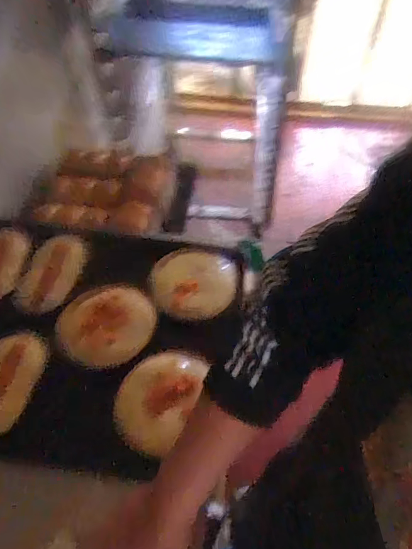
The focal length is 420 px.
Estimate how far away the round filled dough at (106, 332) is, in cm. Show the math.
Opposite edges: (55, 327), (156, 327)
Real span: about 16.2 cm
Span in the image = 156 - 55 = 101 px
Depth = focal length * real span / span in the image = 420 * 16.2 / 101 = 67.4 cm
